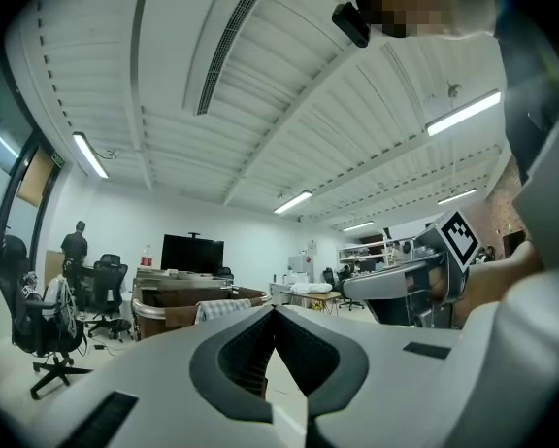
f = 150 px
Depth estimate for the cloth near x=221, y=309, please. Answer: 0.32 m.
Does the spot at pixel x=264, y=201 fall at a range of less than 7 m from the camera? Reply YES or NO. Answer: YES.
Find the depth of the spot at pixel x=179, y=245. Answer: 2.49 m.
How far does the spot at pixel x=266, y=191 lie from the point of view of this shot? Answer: 3.47 m.
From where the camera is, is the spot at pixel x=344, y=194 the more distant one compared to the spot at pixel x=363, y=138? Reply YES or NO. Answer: YES.
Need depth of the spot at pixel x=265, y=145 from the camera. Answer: 1.92 m.
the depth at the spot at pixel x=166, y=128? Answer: 1.58 m.
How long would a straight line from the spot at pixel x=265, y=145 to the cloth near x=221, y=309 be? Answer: 2.07 m.
